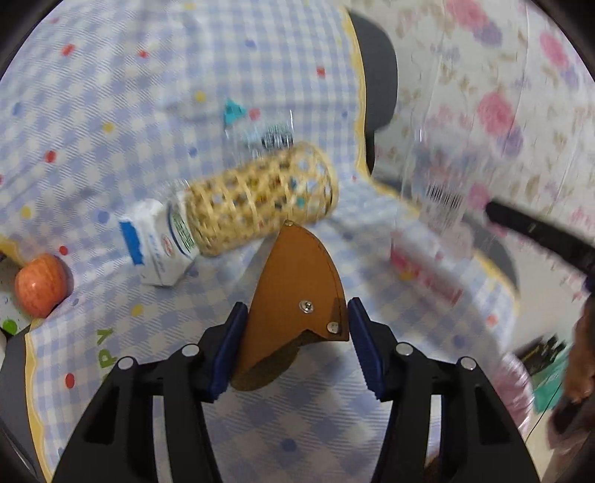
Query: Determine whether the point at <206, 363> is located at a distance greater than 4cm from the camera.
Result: Yes
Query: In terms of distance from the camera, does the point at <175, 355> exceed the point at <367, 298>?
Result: No
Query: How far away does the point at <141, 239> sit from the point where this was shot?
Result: 14.9cm
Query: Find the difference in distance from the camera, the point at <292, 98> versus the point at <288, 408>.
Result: 14.2cm
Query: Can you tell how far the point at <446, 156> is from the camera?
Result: 13.4cm
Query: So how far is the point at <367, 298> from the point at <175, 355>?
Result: 16.3cm
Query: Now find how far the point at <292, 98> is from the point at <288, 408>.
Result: 33.4cm
